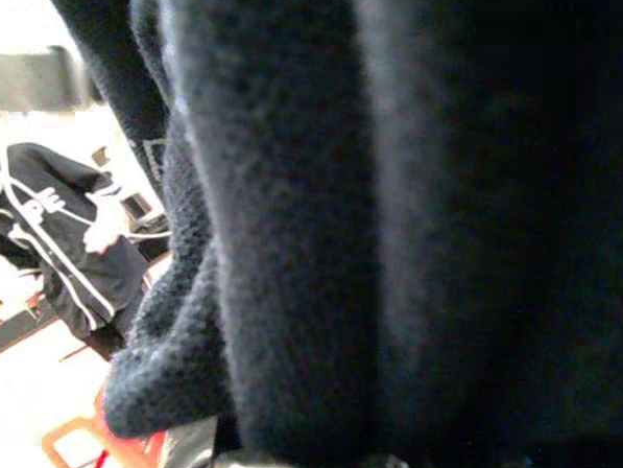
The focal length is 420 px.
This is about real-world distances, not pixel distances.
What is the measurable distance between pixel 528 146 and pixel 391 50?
0.073 ft

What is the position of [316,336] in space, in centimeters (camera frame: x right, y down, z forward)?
(0.1, 1.6, 6.5)

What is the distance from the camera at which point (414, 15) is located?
0.054m

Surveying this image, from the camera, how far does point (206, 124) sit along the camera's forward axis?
0.061m

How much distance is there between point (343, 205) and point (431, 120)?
0.055ft

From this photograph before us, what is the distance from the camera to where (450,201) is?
0.057 meters

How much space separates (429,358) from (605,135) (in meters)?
0.038

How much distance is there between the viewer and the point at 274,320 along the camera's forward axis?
6.5 centimetres

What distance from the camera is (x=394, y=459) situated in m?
0.070

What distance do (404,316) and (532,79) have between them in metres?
0.036

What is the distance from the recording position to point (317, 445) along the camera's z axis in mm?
69

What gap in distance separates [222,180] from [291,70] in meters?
0.019

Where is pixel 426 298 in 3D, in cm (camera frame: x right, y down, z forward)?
(1.6, 0.9, 6.0)

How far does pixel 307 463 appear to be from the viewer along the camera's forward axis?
70mm

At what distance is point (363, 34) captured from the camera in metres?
0.057

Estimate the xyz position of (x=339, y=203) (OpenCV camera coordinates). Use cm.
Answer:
(0.4, -0.5, 6.1)

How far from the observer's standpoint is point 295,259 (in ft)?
0.205
